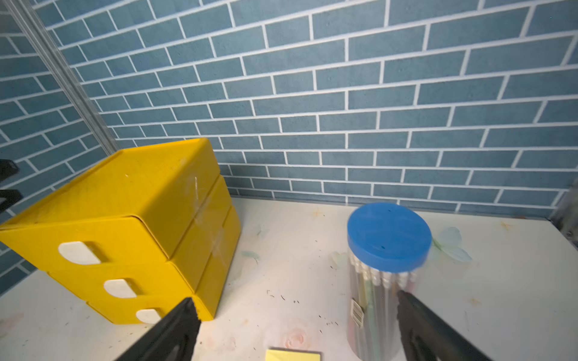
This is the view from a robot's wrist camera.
How far must the fingertips go to be at the blue cap (mm)? Number only.
=> 122
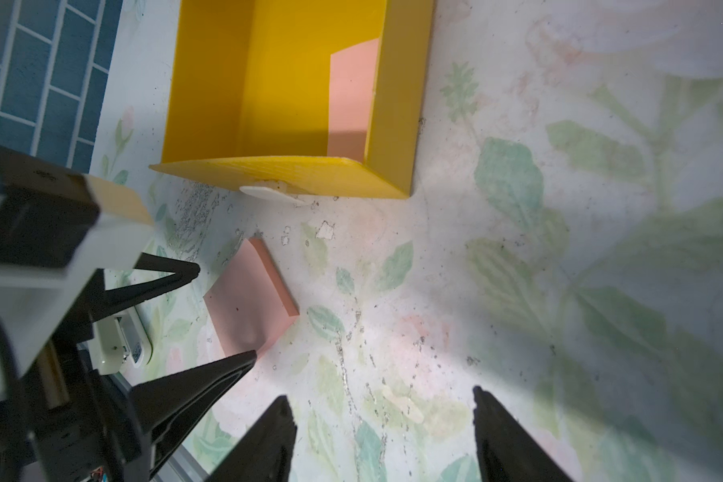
How far must the fingertips go to be at the yellow plastic drawer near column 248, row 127 (mm)? Number only.
=> 251
